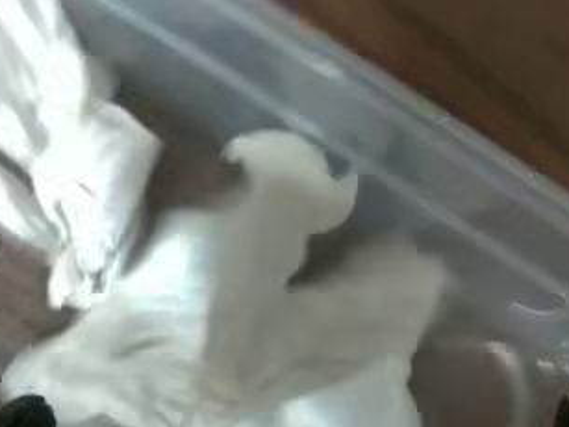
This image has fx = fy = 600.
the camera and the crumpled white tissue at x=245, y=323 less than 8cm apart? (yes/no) no
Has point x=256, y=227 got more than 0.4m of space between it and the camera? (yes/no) no
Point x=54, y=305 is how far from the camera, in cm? Approximately 18.8cm.
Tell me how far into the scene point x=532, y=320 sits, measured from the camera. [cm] Depth: 20.4cm.
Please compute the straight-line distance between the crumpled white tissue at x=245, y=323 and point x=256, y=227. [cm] My estimate is 2.5cm.
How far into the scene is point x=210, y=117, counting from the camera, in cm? Maybe 20.5cm.
